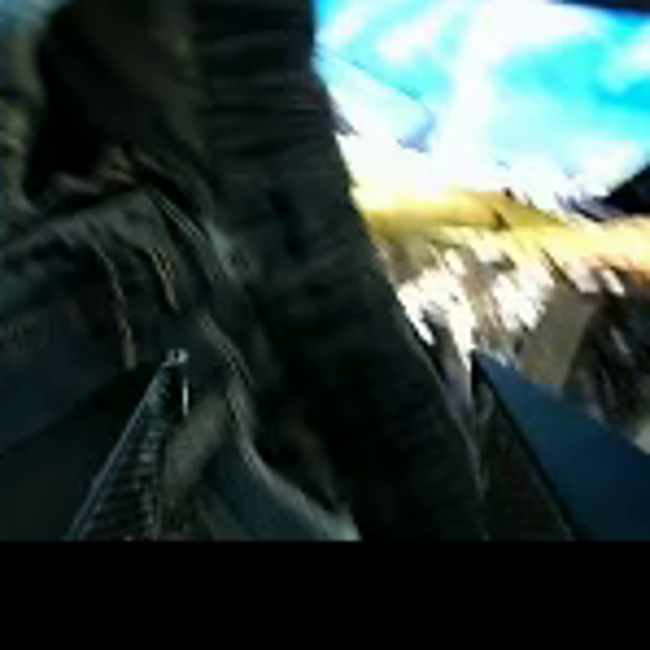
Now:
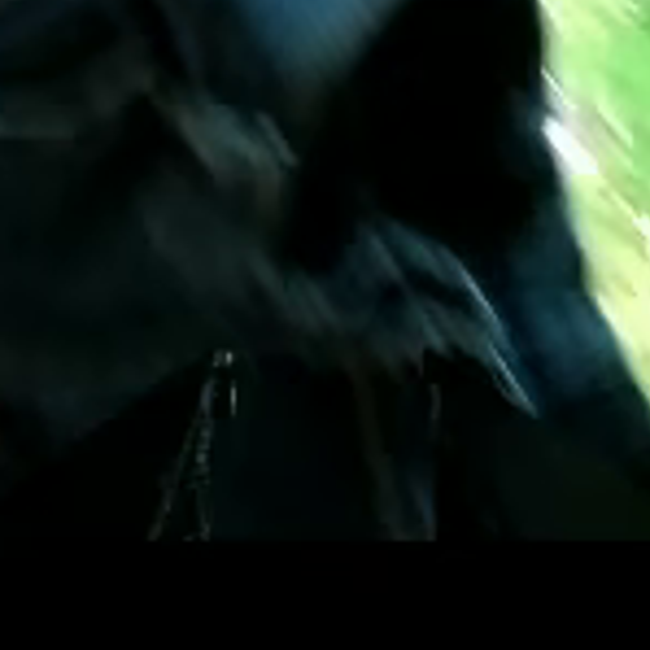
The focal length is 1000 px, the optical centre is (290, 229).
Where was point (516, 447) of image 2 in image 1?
on the gripper
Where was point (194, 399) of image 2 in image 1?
on the gripper
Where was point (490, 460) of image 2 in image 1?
on the gripper
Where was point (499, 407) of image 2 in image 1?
on the gripper
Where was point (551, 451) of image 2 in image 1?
on the gripper
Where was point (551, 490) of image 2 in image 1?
on the gripper
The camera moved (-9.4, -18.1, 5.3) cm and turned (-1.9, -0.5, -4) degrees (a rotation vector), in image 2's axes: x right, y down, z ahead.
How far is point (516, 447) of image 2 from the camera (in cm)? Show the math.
Same point in image 1: it moves with the camera, so can't triangulate
Estimated depth ≈ 15.5 cm
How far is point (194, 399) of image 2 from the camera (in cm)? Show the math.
Same point in image 1: it moves with the camera, so can't triangulate
Estimated depth ≈ 16.3 cm
